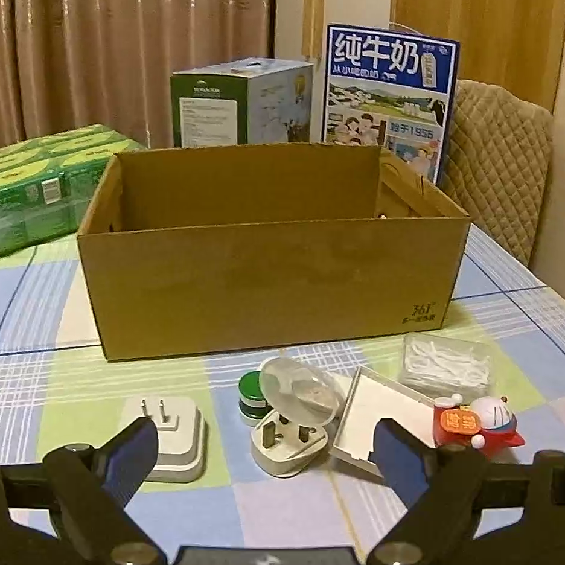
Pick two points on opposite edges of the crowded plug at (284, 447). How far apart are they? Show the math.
True size ≈ 4.9 cm
Endpoints: (251, 435), (317, 459)
Size in pixels = √((317 - 251)² + (459 - 435)²) = 70 px
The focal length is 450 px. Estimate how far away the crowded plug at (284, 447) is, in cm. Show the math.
Distance = focal length × true size / size in pixels = 450 × 4.9 / 70 = 31.5 cm
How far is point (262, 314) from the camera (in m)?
0.388
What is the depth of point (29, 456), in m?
0.301
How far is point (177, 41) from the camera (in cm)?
128.3
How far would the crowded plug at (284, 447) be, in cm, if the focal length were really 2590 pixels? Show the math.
Distance = focal length × true size / size in pixels = 2590 × 4.9 / 70 = 181.3 cm
